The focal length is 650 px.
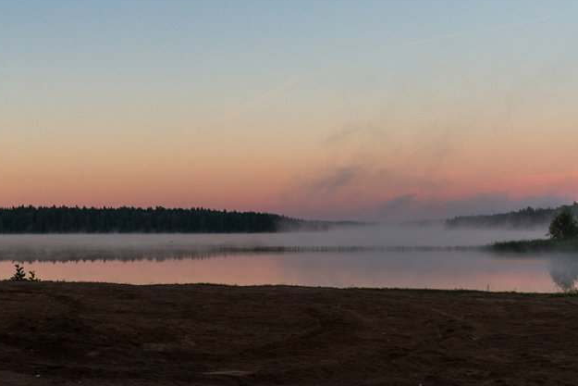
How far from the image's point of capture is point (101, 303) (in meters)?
16.6

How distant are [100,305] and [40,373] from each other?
211 inches

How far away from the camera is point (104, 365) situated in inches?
466

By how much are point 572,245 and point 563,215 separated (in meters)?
7.39

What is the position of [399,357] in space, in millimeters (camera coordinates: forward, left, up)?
(13543, -2136, -3285)

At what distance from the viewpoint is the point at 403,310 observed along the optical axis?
17.8 meters

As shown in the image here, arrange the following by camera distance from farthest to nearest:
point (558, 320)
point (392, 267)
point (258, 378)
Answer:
point (392, 267) → point (558, 320) → point (258, 378)

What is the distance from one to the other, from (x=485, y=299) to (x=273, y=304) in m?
6.73

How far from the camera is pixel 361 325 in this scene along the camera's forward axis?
633 inches

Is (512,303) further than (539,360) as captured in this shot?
Yes

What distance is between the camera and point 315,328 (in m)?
15.7

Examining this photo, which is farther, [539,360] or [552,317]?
[552,317]

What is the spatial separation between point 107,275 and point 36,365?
3264 cm

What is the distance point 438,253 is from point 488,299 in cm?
6009

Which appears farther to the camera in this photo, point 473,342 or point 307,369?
point 473,342

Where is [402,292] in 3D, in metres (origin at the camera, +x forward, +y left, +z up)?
(22.19, -3.63, -3.24)

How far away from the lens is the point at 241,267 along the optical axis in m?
53.7

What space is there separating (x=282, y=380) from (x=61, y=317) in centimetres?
591

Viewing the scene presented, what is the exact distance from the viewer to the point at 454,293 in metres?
22.2

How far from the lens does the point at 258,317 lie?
1640 centimetres

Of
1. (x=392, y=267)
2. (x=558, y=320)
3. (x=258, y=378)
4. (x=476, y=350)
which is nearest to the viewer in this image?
(x=258, y=378)

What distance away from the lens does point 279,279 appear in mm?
42497

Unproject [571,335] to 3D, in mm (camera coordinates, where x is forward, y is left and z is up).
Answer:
(15403, -6107, -3119)
